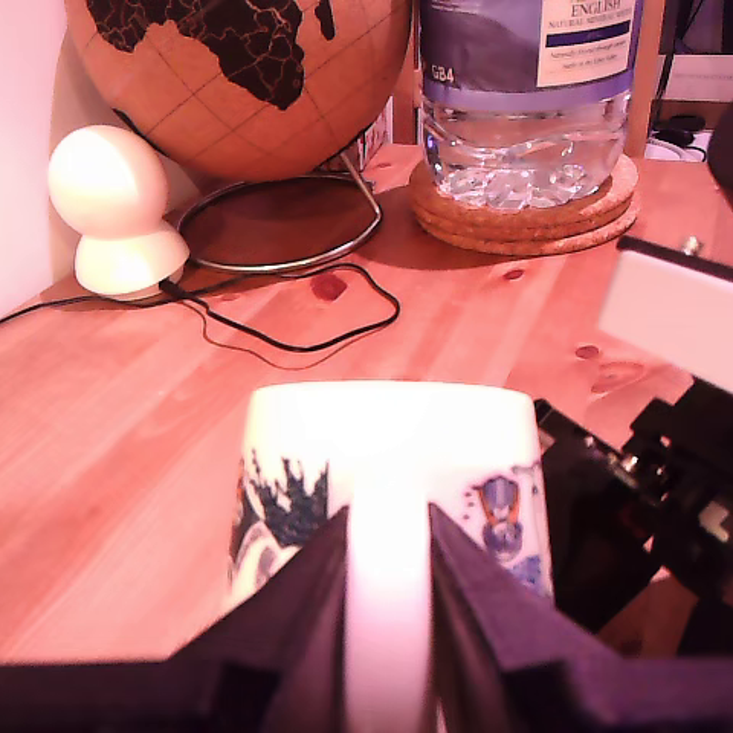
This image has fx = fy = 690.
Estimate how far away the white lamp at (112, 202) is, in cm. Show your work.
True span: about 12.1 cm
Edges: (90, 127), (141, 297)
Span in pixels = sqrt((141 - 90)^2 + (297 - 127)^2) = 177 px
Depth = focal length * true span / span in pixels = 690 * 12.1 / 177 = 47.2 cm
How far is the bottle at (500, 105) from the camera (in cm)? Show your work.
True span: about 14.6 cm
Edges: (423, 105), (628, 105)
Span in pixels = 628 - 423 = 205 px
Depth = focal length * true span / span in pixels = 690 * 14.6 / 205 = 49.1 cm
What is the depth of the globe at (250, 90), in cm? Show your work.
True span: about 20.4 cm
Edges: (100, 90), (390, 90)
Span in pixels = 390 - 100 = 290 px
Depth = focal length * true span / span in pixels = 690 * 20.4 / 290 = 48.5 cm
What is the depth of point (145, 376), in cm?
44.7
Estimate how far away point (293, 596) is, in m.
0.096
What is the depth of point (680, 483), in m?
0.214
